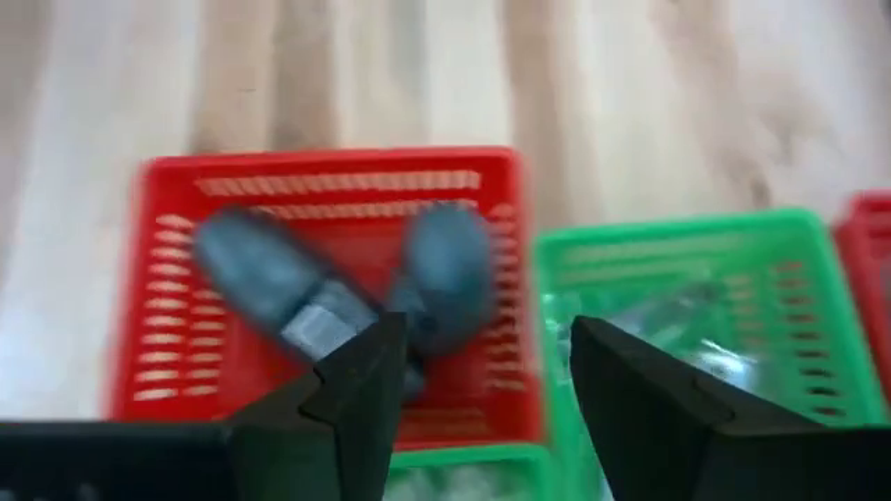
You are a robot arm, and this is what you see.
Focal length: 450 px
(1) gripper pushed 20 centimetres where it points... still short of the red basket at pixel x=199, y=366?
Solution: Nope.
(2) How far ahead of the fingertips is the green basket at pixel x=524, y=461, measured along the gripper's pointing direction?
Solution: 2.2 centimetres.
(3) What horizontal-and-vertical displacement aligns the gripper with the red basket at pixel x=199, y=366?
Solution: Left by 11.9 centimetres, down by 6.0 centimetres.
(4) I'm the arm. In my wrist camera, how far is the green basket at pixel x=524, y=461 above or below where I'm pointing?
Solution: Down by 6.4 centimetres.
